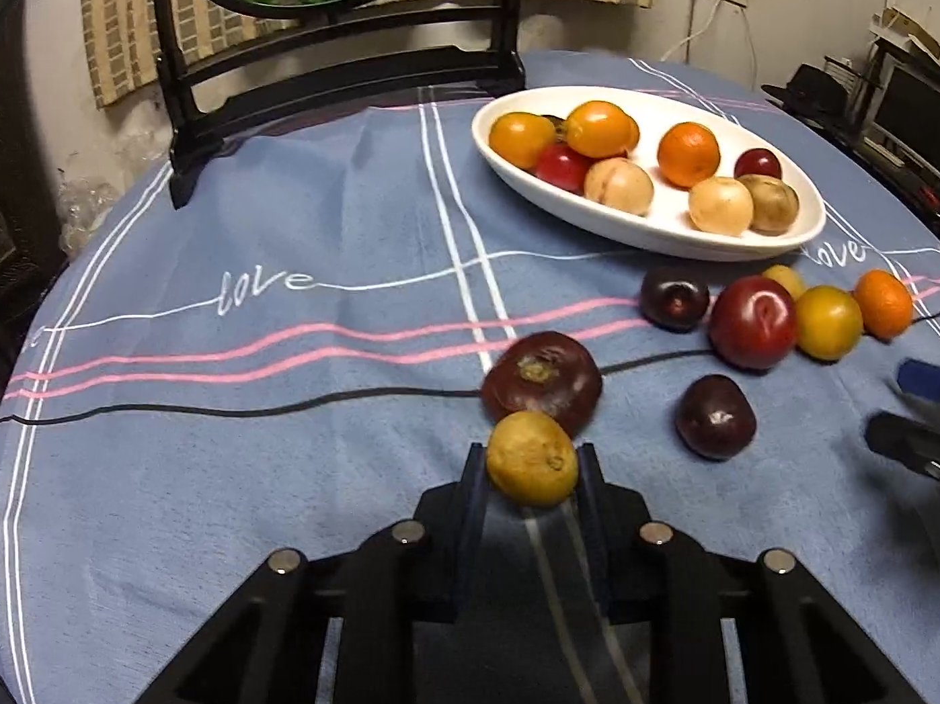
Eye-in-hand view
Relative to the small yellow fruit located at 531,458, the white oval plate located at 664,234 in camera depth is farther.
For the dark red fruit located at 542,381 versus the white oval plate located at 664,234 in the camera frame, the vertical direction is down.
to get centred horizontally in the frame, the white oval plate located at 664,234 needs to go left.
For the white oval plate located at 664,234 versus the small yellow fruit located at 531,458 in the camera frame, the vertical direction is up.
